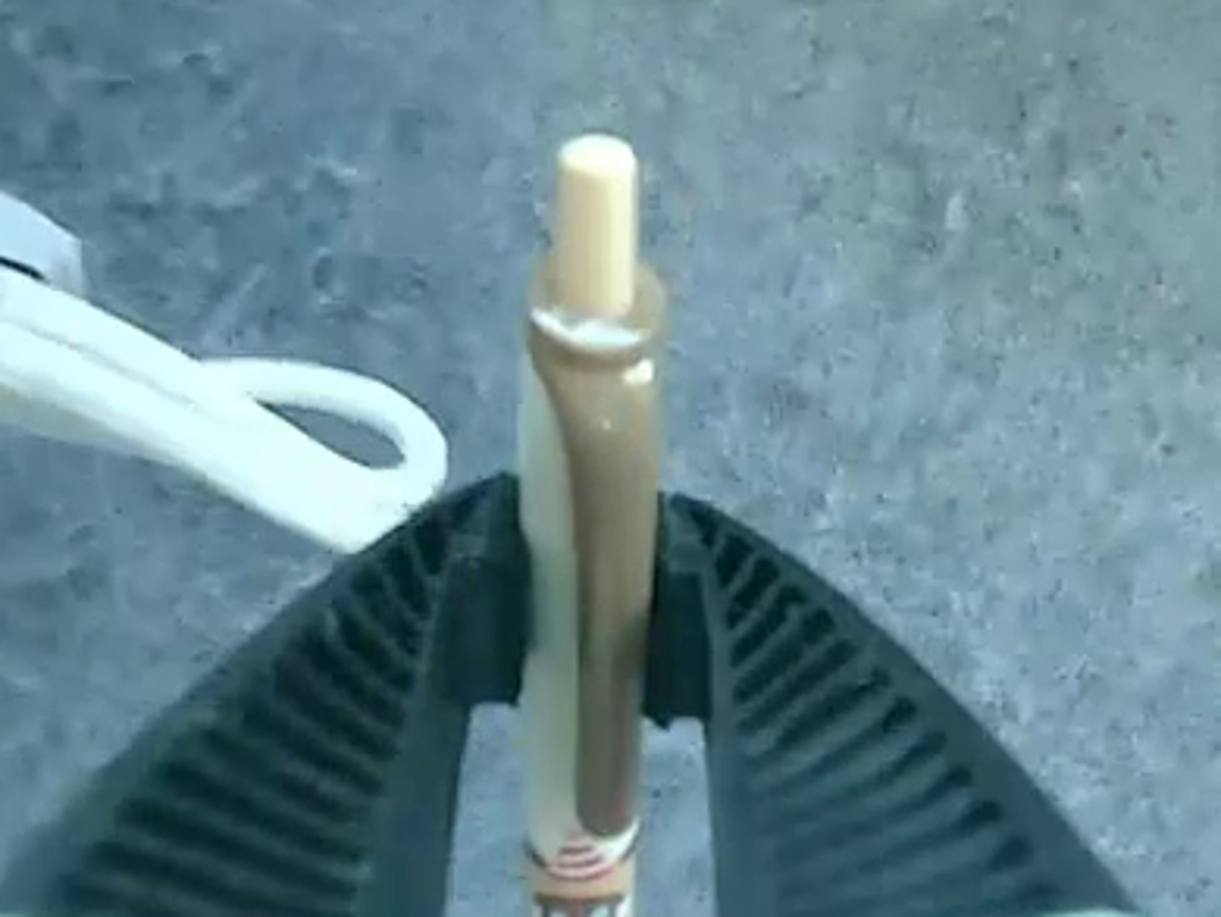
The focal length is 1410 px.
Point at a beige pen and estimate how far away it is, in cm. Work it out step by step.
Position in the image: (593, 298)
Endpoints: (534, 568), (653, 572)
Size in pixels = √((653 − 534)² + (572 − 568)²) = 119 px
Physical size ≈ 1.0 cm
Distance = focal length × physical size ÷ size in pixels = 1410 × 1.0 ÷ 119 = 11.8 cm
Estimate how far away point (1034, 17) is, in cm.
26.2
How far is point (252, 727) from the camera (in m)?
0.094
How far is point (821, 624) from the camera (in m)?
0.111
